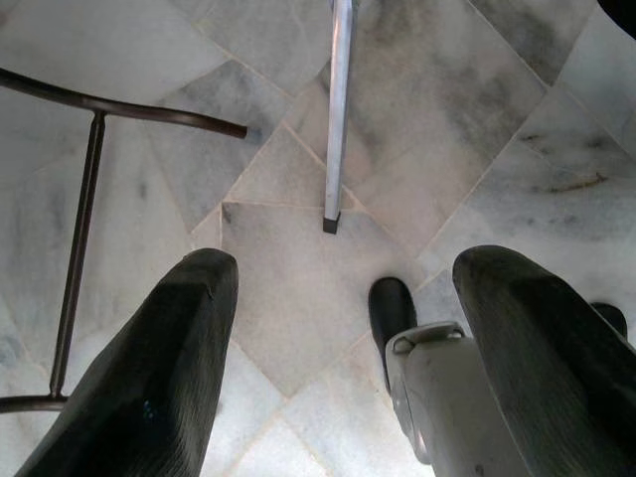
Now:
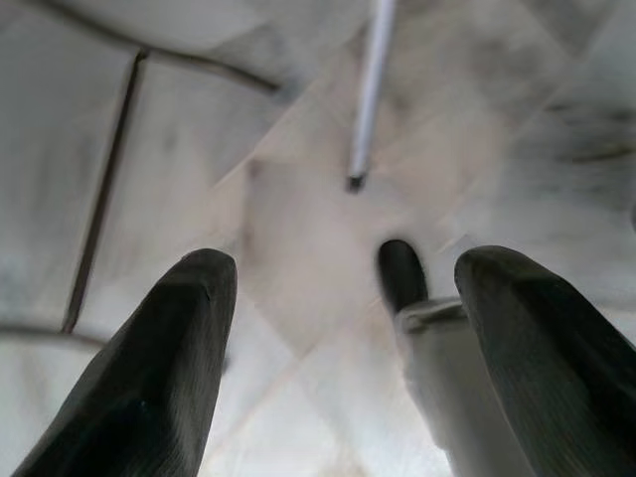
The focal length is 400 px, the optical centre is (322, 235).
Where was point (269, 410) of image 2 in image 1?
[260, 450]
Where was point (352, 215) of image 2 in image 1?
[330, 255]
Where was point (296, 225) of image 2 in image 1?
[275, 267]
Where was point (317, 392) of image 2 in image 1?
[306, 430]
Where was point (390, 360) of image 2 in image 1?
[374, 396]
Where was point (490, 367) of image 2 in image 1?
on the gripper
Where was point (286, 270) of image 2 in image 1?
[268, 313]
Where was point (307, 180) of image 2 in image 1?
[284, 222]
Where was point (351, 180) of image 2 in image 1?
[327, 219]
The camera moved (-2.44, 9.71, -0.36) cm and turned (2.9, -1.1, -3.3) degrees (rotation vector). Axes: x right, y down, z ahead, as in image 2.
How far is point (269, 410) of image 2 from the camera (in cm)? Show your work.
Same point in image 1: (260, 450)
Lens distortion: small
Corrected for the turn = (260, 450) rotated by (-2.9, 1.1, 3.3) degrees = (253, 472)
Disparity in y = 472 - 410 = 62 px
Pixels from centre = 472 - 235 = 237 px
Depth = (focal length × move down - pixels from centre × move ahead) / disparity = (400 × 9.71 - 237 × (-0.36)) / 62 = (3884 - (-85.32)) / 62 = 3969.32 / 62 = 64.0 cm
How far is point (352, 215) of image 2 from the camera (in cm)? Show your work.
Same point in image 1: (330, 255)
Lens distortion: small
Corrected for the turn = (330, 255) rotated by (-2.9, 1.1, 3.3) degrees = (336, 276)
Disparity in y = 276 - 215 = 61 px
Pixels from centre = 276 - 235 = 41 px
Depth = (focal length × move down - pixels from centre × move ahead) / disparity = (400 × 9.71 - 41 × (-0.36)) / 61 = (3884 - (-14.76)) / 61 = 3898.76 / 61 = 63.9 cm
